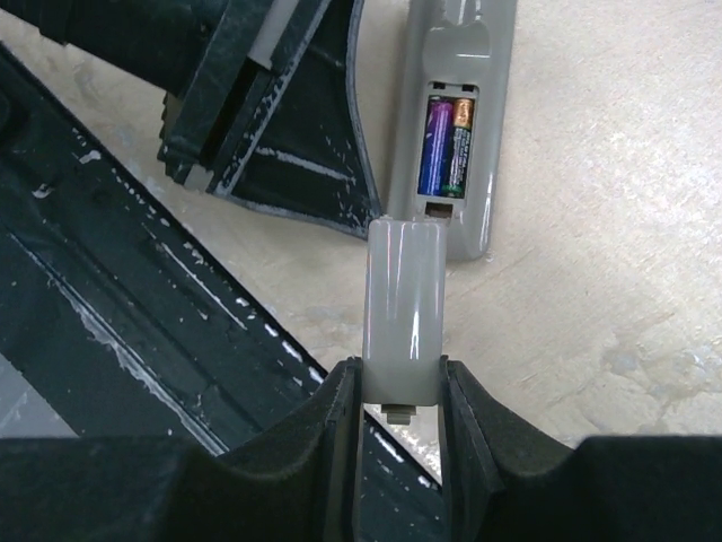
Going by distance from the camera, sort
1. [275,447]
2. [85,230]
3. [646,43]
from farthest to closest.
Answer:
[85,230] > [646,43] > [275,447]

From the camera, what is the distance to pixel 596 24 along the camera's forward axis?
8.89 inches

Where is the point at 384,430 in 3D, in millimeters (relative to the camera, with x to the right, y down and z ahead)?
(12, 79, 242)

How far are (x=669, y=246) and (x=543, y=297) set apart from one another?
0.064 meters

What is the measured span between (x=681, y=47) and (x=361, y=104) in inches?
6.15

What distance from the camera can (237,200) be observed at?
0.610 ft

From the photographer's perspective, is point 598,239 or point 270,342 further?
point 270,342

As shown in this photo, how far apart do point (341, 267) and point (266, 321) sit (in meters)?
0.046

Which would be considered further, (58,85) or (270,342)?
(58,85)

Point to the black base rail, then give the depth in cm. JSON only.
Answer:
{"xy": [91, 282], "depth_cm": 26.5}

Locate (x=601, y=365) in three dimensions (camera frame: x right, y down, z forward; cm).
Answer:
(11.5, 4.5, 22.3)

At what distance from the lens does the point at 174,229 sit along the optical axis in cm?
26.1

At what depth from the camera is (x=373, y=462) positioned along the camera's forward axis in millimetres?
240

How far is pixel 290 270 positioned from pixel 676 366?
0.634 feet

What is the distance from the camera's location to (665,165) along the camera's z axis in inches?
8.64

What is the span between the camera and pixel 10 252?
0.271 meters

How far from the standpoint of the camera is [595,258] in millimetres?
225

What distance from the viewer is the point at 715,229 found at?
215mm
